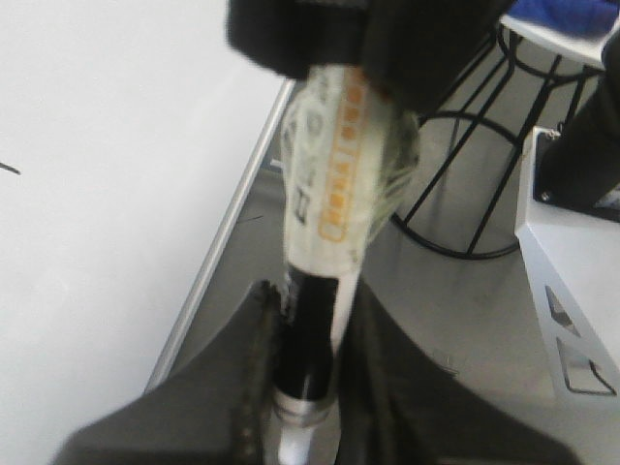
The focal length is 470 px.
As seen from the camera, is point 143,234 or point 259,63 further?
point 143,234

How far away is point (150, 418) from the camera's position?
2.37 inches

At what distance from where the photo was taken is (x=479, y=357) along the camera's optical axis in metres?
1.096

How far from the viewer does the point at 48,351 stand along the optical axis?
335 mm

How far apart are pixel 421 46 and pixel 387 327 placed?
5.4 centimetres

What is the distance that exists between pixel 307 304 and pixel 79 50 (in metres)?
0.322

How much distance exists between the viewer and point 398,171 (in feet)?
0.310

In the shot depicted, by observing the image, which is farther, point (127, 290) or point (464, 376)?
point (464, 376)

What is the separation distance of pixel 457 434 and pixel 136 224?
36.6 cm

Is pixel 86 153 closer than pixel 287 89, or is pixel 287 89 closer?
pixel 86 153

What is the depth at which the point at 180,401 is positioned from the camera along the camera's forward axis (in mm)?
66

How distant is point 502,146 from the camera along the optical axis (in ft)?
4.505

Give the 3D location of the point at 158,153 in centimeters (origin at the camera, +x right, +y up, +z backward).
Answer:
(-12.9, 4.9, -40.5)

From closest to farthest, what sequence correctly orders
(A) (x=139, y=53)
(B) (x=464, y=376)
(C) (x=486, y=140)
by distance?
(A) (x=139, y=53), (B) (x=464, y=376), (C) (x=486, y=140)

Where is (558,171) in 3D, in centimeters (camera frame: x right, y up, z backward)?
(19.9, 3.1, -38.4)

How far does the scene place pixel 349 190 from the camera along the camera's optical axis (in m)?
0.085

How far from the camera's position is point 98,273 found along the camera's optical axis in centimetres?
36.3

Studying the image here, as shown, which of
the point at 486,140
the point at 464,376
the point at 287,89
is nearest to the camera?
the point at 287,89

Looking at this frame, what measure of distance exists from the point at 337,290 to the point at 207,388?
0.034m

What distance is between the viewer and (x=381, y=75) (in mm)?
73

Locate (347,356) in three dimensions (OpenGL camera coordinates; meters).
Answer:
(0.008, -0.031, -0.101)

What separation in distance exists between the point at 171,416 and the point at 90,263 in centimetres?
33.0

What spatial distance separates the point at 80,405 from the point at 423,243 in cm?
97.3
